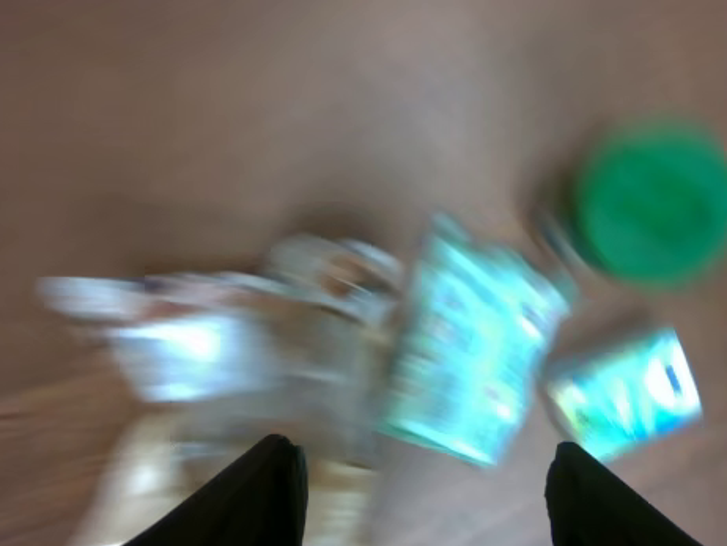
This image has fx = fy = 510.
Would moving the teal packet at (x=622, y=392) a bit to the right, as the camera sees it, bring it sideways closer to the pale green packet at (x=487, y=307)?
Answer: no
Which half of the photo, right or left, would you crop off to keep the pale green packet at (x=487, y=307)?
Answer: left
